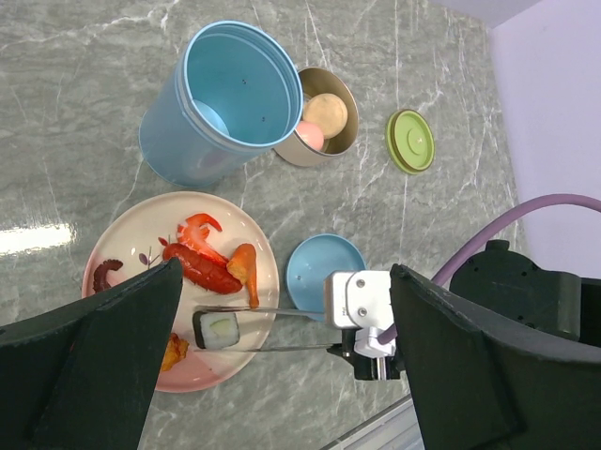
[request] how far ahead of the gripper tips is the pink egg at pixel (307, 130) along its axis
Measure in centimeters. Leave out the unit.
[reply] 30.8
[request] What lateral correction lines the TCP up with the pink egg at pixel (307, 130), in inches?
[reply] 0.5 to the right
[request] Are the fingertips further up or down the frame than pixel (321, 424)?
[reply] up
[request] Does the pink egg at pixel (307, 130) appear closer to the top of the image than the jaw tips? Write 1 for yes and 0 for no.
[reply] 1
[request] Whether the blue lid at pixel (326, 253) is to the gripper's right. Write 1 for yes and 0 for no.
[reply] 1
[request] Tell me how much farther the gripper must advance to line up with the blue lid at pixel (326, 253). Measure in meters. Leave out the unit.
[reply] 0.208
